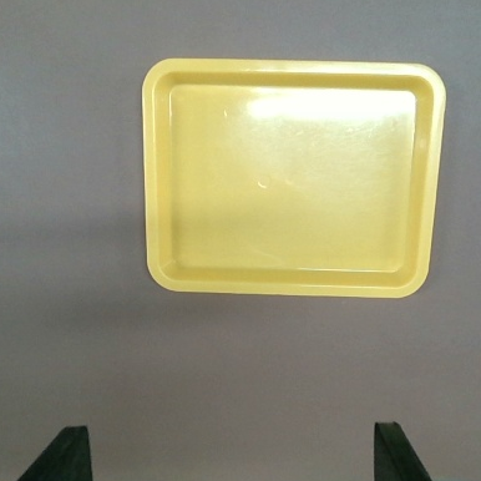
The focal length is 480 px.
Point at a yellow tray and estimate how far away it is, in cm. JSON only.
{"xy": [293, 171], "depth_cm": 56.8}
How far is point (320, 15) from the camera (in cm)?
52.9
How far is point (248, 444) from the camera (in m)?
0.650
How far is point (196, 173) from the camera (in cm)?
57.4
